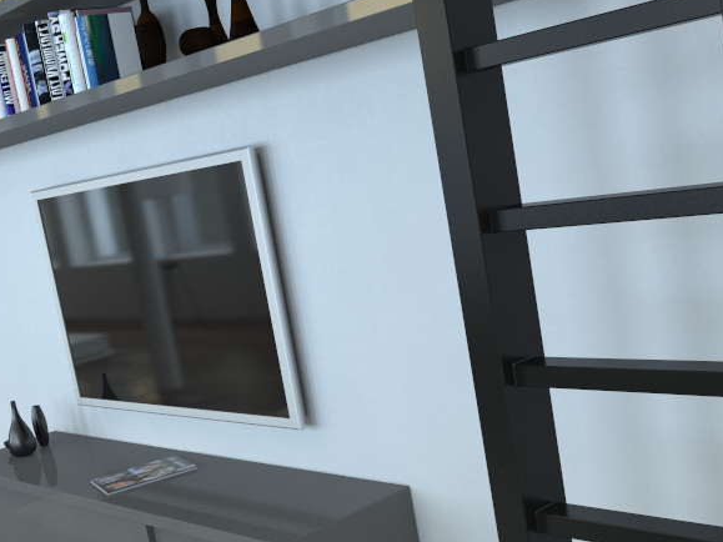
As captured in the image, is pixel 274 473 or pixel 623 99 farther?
pixel 274 473

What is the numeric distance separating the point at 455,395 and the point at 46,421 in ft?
7.46

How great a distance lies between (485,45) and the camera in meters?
1.84

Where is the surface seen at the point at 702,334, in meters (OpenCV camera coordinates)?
(0.67, 0.13, 2.24)

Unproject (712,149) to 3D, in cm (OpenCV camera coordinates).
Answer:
(65, -22, 215)

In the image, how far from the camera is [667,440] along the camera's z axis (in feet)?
7.70

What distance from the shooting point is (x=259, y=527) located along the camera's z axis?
2.79 m

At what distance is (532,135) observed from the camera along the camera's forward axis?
2.44 metres

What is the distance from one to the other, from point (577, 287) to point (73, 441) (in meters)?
2.39

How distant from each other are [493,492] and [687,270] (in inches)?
24.3

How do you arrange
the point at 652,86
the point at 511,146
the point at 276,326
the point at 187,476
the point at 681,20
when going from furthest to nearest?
the point at 187,476 > the point at 276,326 > the point at 652,86 > the point at 511,146 > the point at 681,20

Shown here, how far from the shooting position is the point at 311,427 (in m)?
3.18

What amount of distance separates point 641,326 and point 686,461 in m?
0.29

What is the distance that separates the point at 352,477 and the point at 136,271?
103 centimetres

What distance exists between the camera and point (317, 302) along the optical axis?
3049mm

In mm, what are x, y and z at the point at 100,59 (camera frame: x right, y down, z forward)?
(-698, -565, 2954)

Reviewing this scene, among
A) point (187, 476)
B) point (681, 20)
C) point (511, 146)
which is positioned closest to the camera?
point (681, 20)

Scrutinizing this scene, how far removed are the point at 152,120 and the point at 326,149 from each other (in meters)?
0.78

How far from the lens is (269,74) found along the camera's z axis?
300cm

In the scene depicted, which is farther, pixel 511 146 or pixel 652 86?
pixel 652 86

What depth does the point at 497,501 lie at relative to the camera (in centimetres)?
198

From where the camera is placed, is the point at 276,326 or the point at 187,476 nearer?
the point at 276,326

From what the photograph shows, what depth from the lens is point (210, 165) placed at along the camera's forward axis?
316 cm
